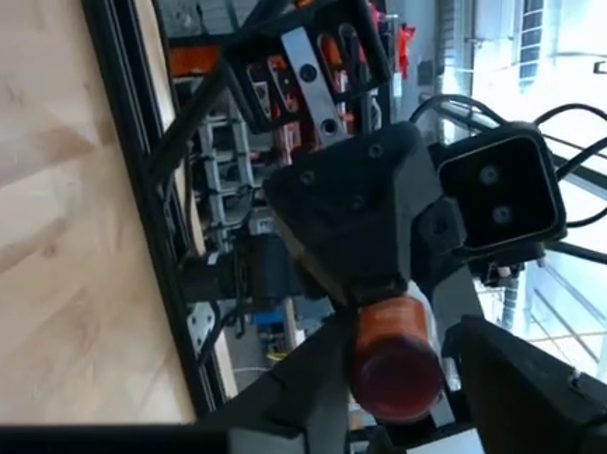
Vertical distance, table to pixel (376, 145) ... 22.2 centimeters
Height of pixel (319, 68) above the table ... 20.5 centimeters
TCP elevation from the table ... 22.2 centimeters
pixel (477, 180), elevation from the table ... 26.8 centimeters
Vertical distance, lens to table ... 20.9 centimeters
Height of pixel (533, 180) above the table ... 29.0 centimeters
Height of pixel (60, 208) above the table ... 0.0 centimeters
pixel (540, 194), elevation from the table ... 29.3 centimeters
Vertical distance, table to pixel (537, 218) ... 29.2 centimeters
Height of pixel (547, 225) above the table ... 29.6 centimeters
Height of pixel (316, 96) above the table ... 20.3 centimeters
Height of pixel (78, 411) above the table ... 0.0 centimeters
